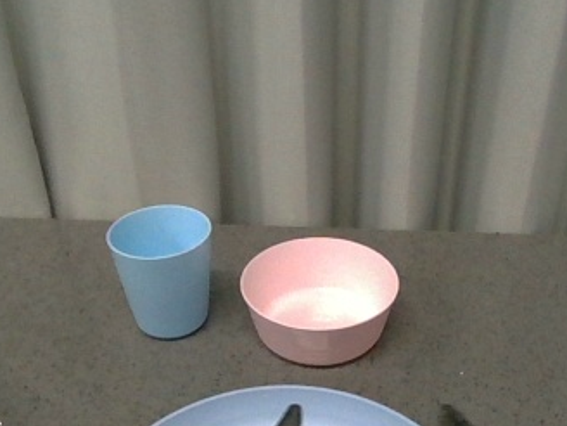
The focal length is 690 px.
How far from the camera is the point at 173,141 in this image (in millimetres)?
652

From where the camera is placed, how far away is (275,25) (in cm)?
60.2

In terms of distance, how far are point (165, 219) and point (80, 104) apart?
0.164m

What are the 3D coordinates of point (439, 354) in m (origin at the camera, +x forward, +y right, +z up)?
(0.510, 0.118, -0.106)

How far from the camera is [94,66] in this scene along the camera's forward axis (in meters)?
0.620

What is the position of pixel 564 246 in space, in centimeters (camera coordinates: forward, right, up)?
(64.6, 26.7, -3.2)

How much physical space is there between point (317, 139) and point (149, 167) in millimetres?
160

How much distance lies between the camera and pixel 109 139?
0.657 meters

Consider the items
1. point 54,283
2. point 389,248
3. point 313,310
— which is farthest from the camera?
point 389,248

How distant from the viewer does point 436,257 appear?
2.090ft

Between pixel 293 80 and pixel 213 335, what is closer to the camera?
pixel 213 335

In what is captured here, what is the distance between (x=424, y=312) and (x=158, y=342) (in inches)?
8.47

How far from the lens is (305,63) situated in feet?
2.011

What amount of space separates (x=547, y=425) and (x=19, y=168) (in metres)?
0.530

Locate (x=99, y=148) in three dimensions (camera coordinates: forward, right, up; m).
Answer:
(0.664, -0.174, 0.061)

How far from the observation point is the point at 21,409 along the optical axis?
47.3 cm

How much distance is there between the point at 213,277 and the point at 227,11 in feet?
0.772

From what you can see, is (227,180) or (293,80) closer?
(293,80)

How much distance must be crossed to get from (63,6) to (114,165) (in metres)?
0.148

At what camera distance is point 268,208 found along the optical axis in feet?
2.277

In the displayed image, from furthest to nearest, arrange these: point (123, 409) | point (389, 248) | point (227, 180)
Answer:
1. point (227, 180)
2. point (389, 248)
3. point (123, 409)

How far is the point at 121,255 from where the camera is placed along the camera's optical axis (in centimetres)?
48.7

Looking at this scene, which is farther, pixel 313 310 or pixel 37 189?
pixel 37 189
